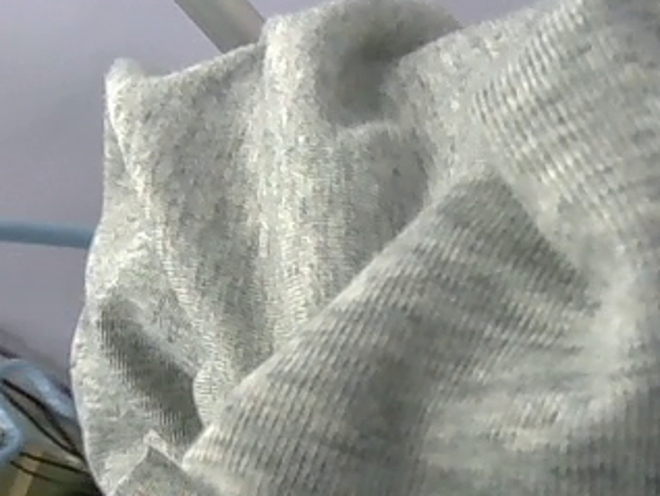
depth check: the spot at pixel [586, 341] vs the spot at pixel [171, 449], which is farther
Reply in plain English.
Answer:
The spot at pixel [171, 449] is the more distant one.
which one closer to camera, the spot at pixel [198, 312] or the spot at pixel [567, 111]? Reply in plain English.
Answer:
It looks like the spot at pixel [567, 111] is nearer.
Need depth of the spot at pixel [588, 322] from the camera. Use millimeters. A rough figure will do. Reply in plain English.
Answer:
Roughly 77 mm from the viewpoint.
Find the depth of the spot at pixel [634, 237]. Use millimeters. A rough figure will do. Reply in plain English.
Answer:
Roughly 76 mm.
